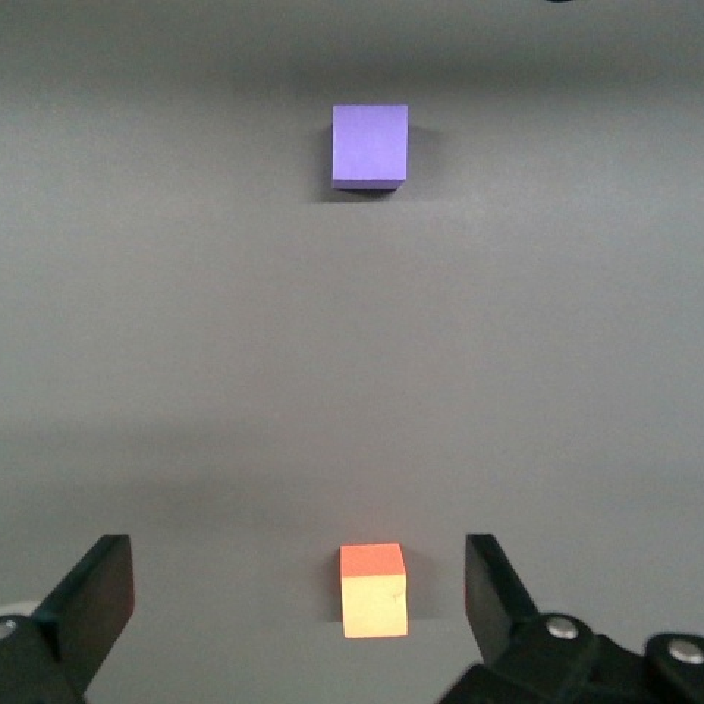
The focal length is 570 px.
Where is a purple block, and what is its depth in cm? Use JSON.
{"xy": [371, 132], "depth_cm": 46.9}
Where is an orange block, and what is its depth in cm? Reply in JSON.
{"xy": [371, 568], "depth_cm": 54.1}
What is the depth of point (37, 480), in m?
0.575
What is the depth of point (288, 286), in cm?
54.2
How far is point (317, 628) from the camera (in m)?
0.597
